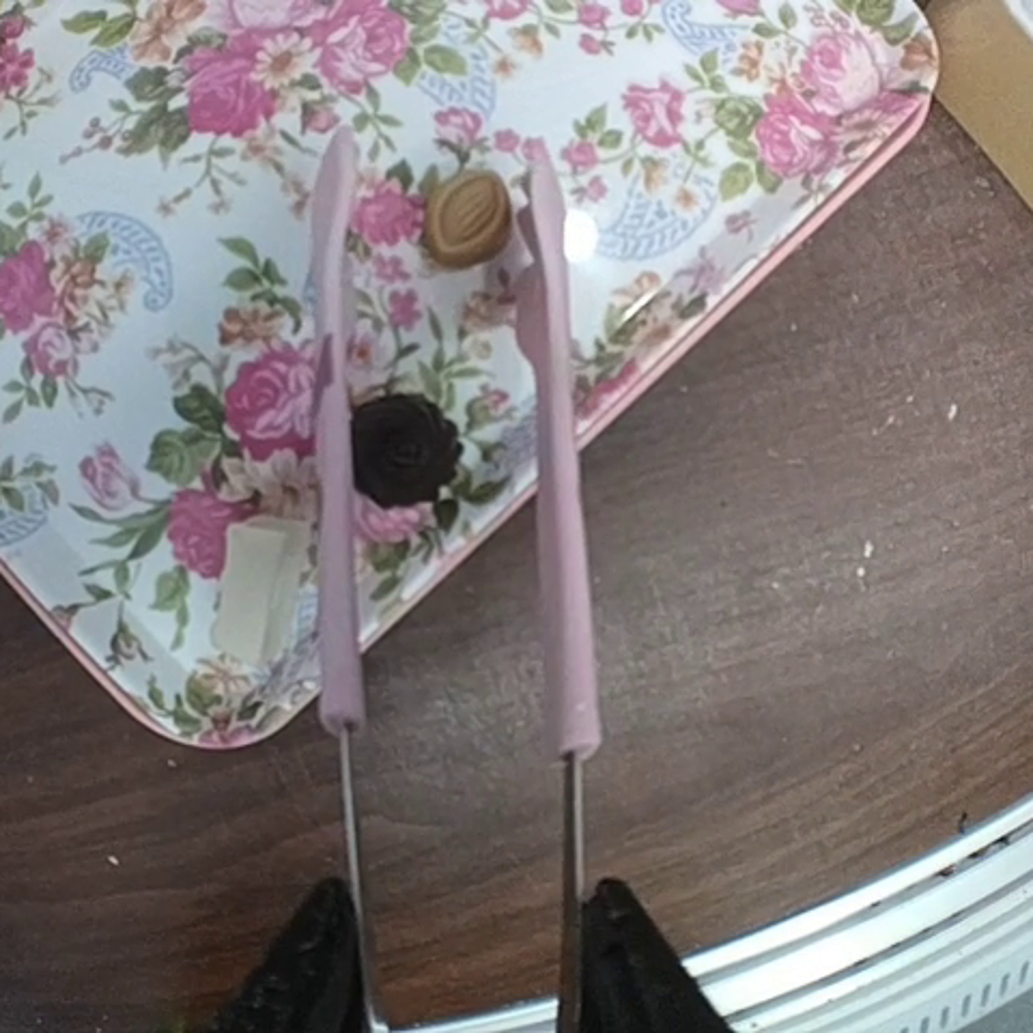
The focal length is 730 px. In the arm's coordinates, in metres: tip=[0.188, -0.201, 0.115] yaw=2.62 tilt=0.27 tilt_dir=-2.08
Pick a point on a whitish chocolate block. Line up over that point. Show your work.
Whitish chocolate block: at (255, 588)
Spot straight below the gripper: (470, 668)
Error right in the picture ≈ -0.052 m
Error up in the picture ≈ 0.028 m
Picture right, in the arm's axes = (cos(yaw), sin(yaw)) = (cos(2.62), sin(2.62)) = (-0.867, 0.498)
Picture up, in the arm's axes = (-sin(yaw), cos(yaw)) = (-0.498, -0.867)
Move = error right × picture right + error up × picture up = -0.052 × (-0.867, 0.498) + 0.028 × (-0.498, -0.867) = (0.031, -0.050) m
New position = tip + move = (0.188, -0.201) + (0.031, -0.050) = (0.219, -0.251) m
Distance to move = √(0.031² + (-0.050)²) = 0.059 m
Lined up before the move (within 0.02 m)? 0.059 ≥ 0.02, so no
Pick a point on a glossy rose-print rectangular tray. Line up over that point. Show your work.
Glossy rose-print rectangular tray: at (35, 280)
Spot straight below the gripper: (470, 668)
Error right in the picture ≈ -0.124 m
Error up in the picture ≈ 0.112 m
Picture right, in the arm's axes = (cos(yaw), sin(yaw)) = (cos(2.62), sin(2.62)) = (-0.867, 0.498)
Picture up, in the arm's axes = (-sin(yaw), cos(yaw)) = (-0.498, -0.867)
Move = error right × picture right + error up × picture up = -0.124 × (-0.867, 0.498) + 0.112 × (-0.498, -0.867) = (0.052, -0.159) m
New position = tip + move = (0.188, -0.201) + (0.052, -0.159) = (0.240, -0.360) m
Distance to move = √(0.052² + (-0.159)²) = 0.167 m
Lined up before the move (within 0.02 m)? 0.167 ≥ 0.02, so no
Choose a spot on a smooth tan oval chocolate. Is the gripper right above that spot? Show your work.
Smooth tan oval chocolate: at (468, 216)
Spot straight below the gripper: (470, 668)
Error right in the picture ≈ -0.001 m
Error up in the picture ≈ 0.118 m
Picture right, in the arm's axes = (cos(yaw), sin(yaw)) = (cos(2.62), sin(2.62)) = (-0.867, 0.498)
Picture up, in the arm's axes = (-sin(yaw), cos(yaw)) = (-0.498, -0.867)
Move = error right × picture right + error up × picture up = -0.001 × (-0.867, 0.498) + 0.118 × (-0.498, -0.867) = (-0.058, -0.103) m
New position = tip + move = (0.188, -0.201) + (-0.058, -0.103) = (0.130, -0.304) m
Distance to move = √((-0.058)² + (-0.103)²) = 0.118 m
Lined up (within 0.02 m)? 0.118 ≥ 0.02, so no
